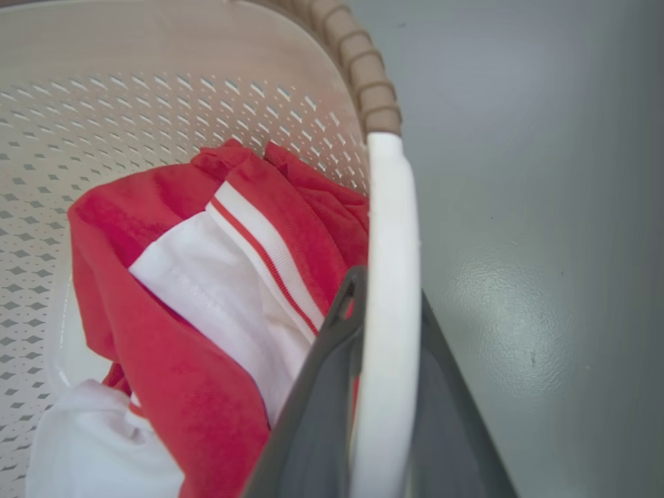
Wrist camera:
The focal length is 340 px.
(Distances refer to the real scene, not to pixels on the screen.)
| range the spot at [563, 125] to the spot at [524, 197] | 5.5 centimetres. |
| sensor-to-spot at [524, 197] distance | 20.7 centimetres. |
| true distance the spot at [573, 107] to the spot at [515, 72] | 4.5 centimetres. |
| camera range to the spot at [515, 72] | 21.3 centimetres. |
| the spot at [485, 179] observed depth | 21.3 centimetres. |
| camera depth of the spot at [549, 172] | 20.5 centimetres. |
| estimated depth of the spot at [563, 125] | 20.5 centimetres. |
